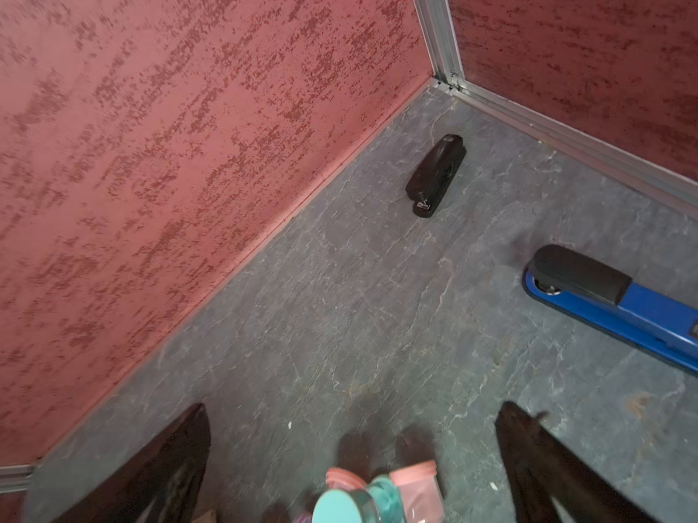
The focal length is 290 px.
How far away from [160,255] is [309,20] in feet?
1.347

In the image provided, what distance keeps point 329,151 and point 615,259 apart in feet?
1.369

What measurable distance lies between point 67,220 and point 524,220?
0.590 meters

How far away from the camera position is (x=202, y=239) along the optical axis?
0.517 metres

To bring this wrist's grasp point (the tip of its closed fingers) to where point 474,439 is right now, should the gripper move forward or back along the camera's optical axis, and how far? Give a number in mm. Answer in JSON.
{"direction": "forward", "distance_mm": 182}

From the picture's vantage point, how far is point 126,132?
14.56 inches

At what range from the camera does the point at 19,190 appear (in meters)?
0.359

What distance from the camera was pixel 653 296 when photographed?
0.708 feet

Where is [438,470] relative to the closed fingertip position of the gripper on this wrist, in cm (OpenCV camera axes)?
(8.5, 13.7, 18.8)

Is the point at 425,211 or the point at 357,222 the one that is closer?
the point at 425,211

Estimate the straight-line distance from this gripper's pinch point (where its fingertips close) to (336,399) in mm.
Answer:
287

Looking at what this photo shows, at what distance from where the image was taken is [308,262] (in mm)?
474

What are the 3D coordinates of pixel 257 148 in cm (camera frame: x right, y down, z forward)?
(-14.3, -16.6, 45.8)

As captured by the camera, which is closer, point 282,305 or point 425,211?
point 425,211

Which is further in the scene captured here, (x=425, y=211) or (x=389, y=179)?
(x=389, y=179)

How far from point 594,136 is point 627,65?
0.099m

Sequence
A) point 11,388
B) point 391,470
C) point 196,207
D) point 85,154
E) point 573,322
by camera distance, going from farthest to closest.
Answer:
point 11,388 → point 196,207 → point 85,154 → point 391,470 → point 573,322

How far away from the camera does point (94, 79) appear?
32.7cm

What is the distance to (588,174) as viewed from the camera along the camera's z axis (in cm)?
31.4

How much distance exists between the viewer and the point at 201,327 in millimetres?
549

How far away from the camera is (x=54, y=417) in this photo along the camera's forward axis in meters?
0.625

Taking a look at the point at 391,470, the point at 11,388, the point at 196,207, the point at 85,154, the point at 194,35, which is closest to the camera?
the point at 391,470

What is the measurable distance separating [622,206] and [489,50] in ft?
0.900

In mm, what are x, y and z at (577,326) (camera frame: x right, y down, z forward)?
(209, 55, 270)

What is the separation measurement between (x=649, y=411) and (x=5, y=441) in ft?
3.415

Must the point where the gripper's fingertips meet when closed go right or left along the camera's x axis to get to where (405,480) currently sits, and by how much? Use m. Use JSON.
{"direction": "right", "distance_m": 0.049}

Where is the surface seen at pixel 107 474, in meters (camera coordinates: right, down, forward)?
(-0.431, 0.355, 0.525)
